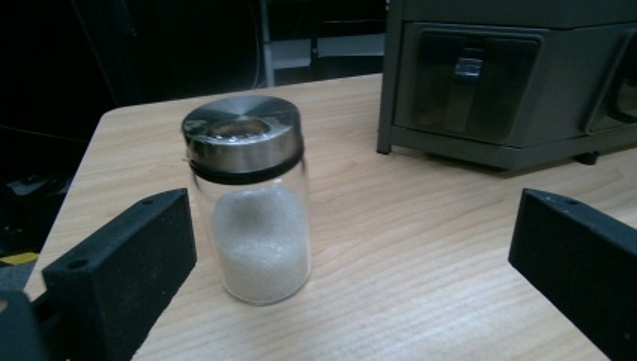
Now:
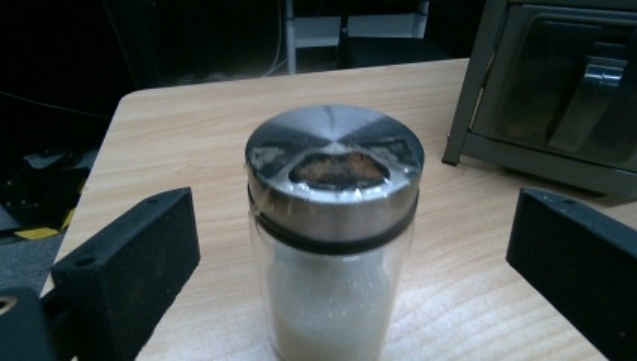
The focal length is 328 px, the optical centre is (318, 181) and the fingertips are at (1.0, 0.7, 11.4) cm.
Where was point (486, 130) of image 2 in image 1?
[404, 122]
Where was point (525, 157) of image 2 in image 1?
[436, 142]
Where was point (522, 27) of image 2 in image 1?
[414, 40]
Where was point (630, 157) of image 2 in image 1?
[508, 134]
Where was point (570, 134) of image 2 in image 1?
[456, 118]
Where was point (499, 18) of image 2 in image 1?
[398, 34]
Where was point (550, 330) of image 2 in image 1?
[439, 264]
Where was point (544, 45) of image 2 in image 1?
[431, 53]
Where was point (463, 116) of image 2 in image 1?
[386, 112]
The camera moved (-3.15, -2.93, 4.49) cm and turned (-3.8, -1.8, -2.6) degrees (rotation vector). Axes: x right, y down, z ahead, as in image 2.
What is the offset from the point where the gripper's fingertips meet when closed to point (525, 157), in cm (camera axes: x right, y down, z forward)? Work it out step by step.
In image 1: (436, 142)
Lens distortion: small
With the camera's turn undone = (436, 142) rotated by (3.8, 1.8, 2.6) degrees = (451, 125)
Parallax in x = 451 − 525 = -74 px
Pixels from centre = 451 − 318 = 133 px
Depth = (focal length × move right − pixels from centre × move ahead) / parallax = (328 × (-3.15) − 133 × 4.49) / (-74) = (-1033.2 − 597.17) / (-74) = -1630.37 / (-74) = 22.0 cm
Right of the camera = (x − centre x) × depth / focal length = (525 − 318) × 22.0 / 328 = 13.9 cm
Down from the camera = (y − centre y) × depth / focal length = (157 − 181) × 22.0 / 328 = -1.6 cm
Offset = (right, down, depth) − fingertips = (13.9, -1.6, 22.0) − (1.0, 0.7, 11.4) = (12.9, -2.3, 10.6) cm
Is that point where the fingertips would close? no
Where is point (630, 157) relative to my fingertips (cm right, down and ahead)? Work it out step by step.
In image 1: (508, 134)
Lens distortion: small
With the camera's turn undone = (508, 134) rotated by (3.8, 1.8, 2.6) degrees = (527, 120)
Parallax in x = 527 − 630 = -103 px
Pixels from centre = 527 − 318 = 209 px
Depth = (focal length × move right − pixels from centre × move ahead) / parallax = (328 × (-3.15) − 209 × 4.49) / (-103) = (-1033.2 − 938.41) / (-103) = -1971.61 / (-103) = 19.1 cm
Right of the camera ≈ 18.4 cm
Down from the camera ≈ -1.4 cm
Offset = (right, down, depth) − fingertips = (18.4, -1.4, 19.1) − (1.0, 0.7, 11.4) = (17.4, -2.1, 7.7) cm
Is that point where the fingertips would close? no
